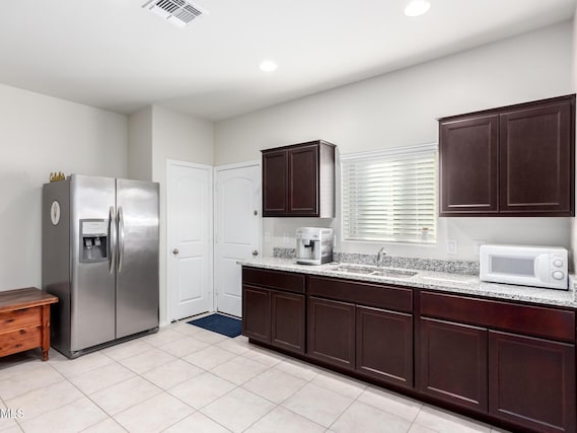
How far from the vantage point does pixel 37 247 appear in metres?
3.69

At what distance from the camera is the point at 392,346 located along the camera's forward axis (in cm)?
264

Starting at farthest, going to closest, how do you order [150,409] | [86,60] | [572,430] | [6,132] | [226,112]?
[226,112], [6,132], [86,60], [150,409], [572,430]

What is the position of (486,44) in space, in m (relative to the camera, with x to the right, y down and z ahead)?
(1.64, -1.44, 2.80)

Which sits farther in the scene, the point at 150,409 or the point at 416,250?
the point at 416,250

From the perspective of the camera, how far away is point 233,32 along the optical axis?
2.58 m

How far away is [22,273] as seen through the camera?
358 cm

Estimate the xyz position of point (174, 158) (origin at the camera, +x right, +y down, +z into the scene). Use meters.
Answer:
(-1.53, -0.77, 4.36)

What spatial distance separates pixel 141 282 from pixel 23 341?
1162 mm

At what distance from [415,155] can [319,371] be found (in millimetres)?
2216

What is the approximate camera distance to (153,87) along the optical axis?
11.8 ft

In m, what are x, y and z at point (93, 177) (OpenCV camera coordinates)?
(-2.02, -0.40, 3.33)

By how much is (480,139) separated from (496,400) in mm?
1807

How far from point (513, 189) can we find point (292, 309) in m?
2.10

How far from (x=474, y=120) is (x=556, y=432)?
6.86 ft

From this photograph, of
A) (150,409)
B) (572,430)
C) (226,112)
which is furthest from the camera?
(226,112)

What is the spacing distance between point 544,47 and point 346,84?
5.50 feet

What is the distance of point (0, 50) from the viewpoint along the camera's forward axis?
8.95ft

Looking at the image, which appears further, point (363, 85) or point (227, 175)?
point (227, 175)

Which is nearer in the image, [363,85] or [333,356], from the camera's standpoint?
[333,356]

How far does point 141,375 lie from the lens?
2.92 meters

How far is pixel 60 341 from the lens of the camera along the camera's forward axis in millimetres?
3339

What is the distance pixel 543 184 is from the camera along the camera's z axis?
229 cm
